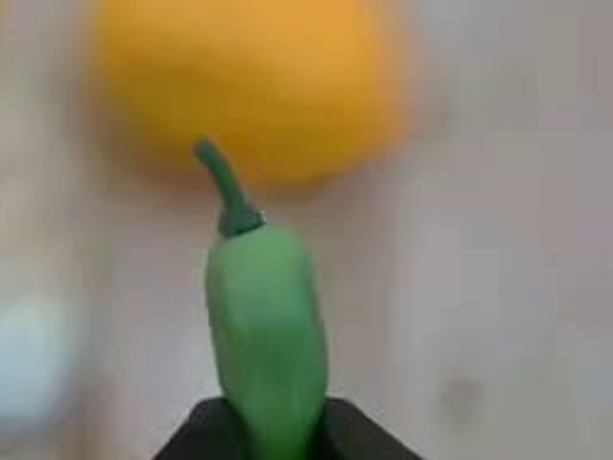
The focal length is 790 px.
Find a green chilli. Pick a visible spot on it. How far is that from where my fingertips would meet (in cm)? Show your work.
Where the fingertips would meet: at (276, 436), depth ≈ 10.9 cm
Green chilli: at (265, 347), depth ≈ 9.9 cm
Ahead = object depth - fingertip depth = 9.9 - 10.9 = -1.0 cm
Right of the fingertips ≈ -0.2 cm
Down from the fingertips ≈ -1.3 cm
Straight-line distance = √(ahead² + right² + down²) = √((-1.0)² + (-0.2)² + (-1.3)²) = 1.7 cm
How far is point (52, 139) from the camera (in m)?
0.196
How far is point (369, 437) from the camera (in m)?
0.091
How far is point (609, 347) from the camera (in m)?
0.222
